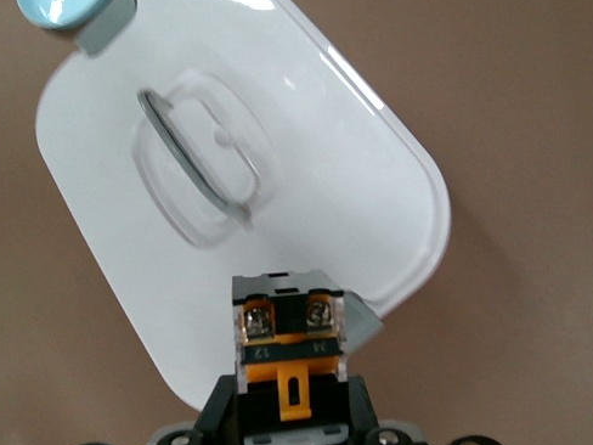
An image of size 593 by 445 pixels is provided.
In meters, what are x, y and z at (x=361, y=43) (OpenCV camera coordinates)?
(0.066, -0.180, 0.470)

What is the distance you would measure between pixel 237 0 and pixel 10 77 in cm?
47.6

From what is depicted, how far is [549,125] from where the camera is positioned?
0.394 metres

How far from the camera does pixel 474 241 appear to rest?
40.5cm

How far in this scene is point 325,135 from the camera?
308 millimetres

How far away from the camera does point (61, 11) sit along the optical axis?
633 mm

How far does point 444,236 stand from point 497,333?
0.164 metres

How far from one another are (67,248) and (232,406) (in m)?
0.498

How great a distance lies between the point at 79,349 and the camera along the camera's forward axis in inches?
21.67

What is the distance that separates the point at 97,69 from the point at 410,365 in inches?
14.34

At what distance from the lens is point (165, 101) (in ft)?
1.170

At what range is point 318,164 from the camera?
306mm

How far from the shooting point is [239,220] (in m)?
0.323

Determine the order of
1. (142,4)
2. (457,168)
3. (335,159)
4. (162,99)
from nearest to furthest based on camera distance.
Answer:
(335,159) < (162,99) < (142,4) < (457,168)

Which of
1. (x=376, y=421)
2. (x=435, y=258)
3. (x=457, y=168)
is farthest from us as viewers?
(x=457, y=168)

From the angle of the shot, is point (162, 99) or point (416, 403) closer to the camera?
point (162, 99)

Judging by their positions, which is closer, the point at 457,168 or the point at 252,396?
the point at 252,396

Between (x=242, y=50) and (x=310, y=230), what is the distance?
0.143 meters

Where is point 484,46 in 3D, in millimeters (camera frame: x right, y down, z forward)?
(173, -162, 424)

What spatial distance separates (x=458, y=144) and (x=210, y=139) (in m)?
0.224

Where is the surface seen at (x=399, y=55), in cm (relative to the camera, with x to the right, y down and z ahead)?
(10.0, -16.2, 45.3)

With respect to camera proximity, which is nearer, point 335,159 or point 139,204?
point 335,159

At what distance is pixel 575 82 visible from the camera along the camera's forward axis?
391mm
